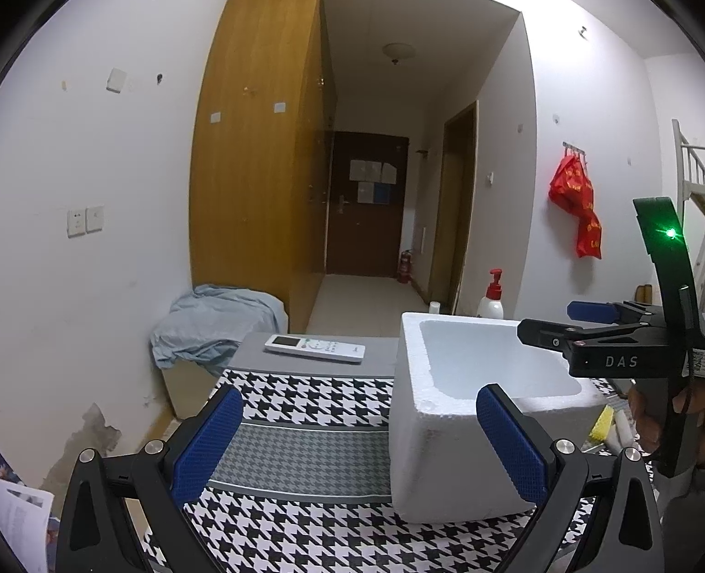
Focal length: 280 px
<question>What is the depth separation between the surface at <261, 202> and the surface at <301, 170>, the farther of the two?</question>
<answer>Something like 0.20 m.</answer>
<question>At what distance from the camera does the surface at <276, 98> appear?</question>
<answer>Around 1.18 m.</answer>
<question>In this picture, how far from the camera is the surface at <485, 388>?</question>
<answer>It's 0.10 m away.</answer>
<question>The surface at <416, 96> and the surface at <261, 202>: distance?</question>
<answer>I'd say 3.02 m.</answer>
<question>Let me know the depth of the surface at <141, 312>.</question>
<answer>Roughly 0.97 m.</answer>
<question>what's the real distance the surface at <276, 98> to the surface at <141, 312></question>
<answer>1.21 m</answer>
